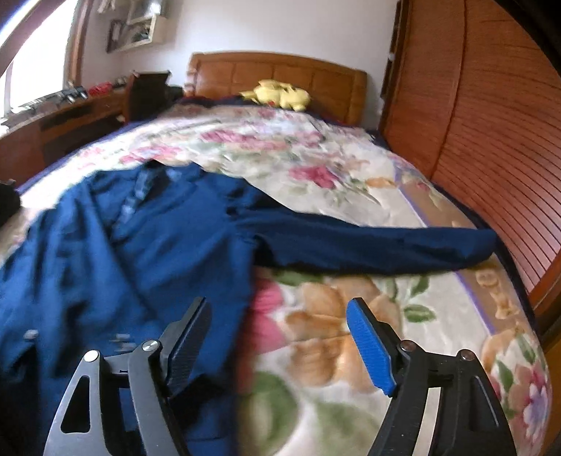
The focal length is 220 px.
closer to viewer the blazer located at (117, 256) vs the spot at (474, 272): The blazer located at (117, 256).
nearest pick (the spot at (285, 97), the spot at (442, 348)): The spot at (442, 348).
the spot at (154, 100) z-depth: 1.173 metres.
sensor-to-spot at (414, 243) distance: 0.354 metres.
viewer distance to the spot at (344, 104): 1.597 metres.
